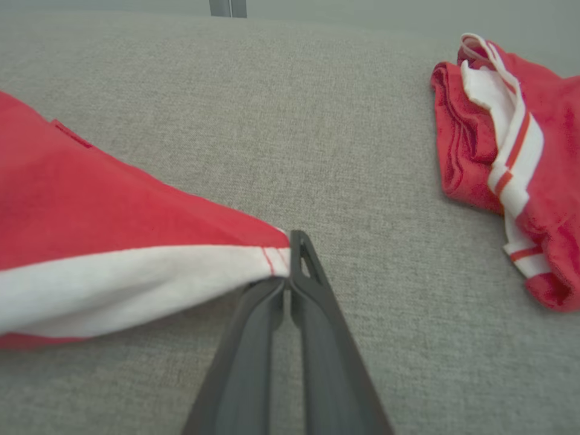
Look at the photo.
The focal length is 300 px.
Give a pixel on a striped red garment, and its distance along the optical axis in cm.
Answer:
(567, 175), 13.5 centimetres
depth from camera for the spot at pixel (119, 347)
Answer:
10.1 centimetres
